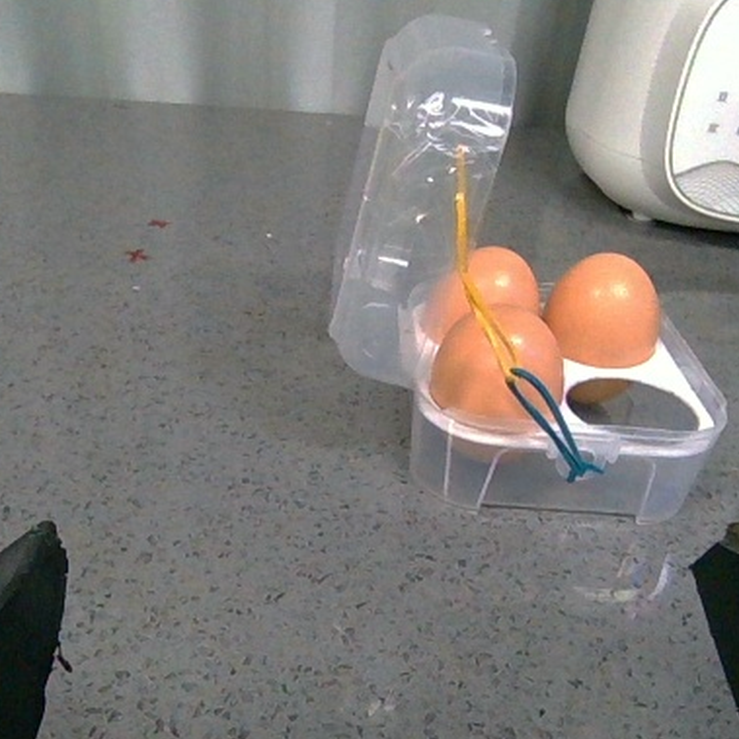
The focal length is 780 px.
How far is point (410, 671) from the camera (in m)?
0.202
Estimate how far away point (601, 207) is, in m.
0.530
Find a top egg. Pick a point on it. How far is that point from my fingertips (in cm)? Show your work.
Where the fingertips would meet: pixel (380, 552), depth ~ 10.2 cm
Top egg: pixel (601, 312), depth ~ 28.4 cm
Forward = object depth - fingertip depth = 28.4 - 10.2 = 18.2 cm
Right of the fingertips ~ 9.7 cm
Down from the fingertips ~ -4.9 cm
Distance = sqrt(forward**2 + right**2 + down**2) = sqrt(18.2**2 + 9.7**2 + (-4.9)**2) = 21.2 cm
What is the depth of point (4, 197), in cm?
49.3
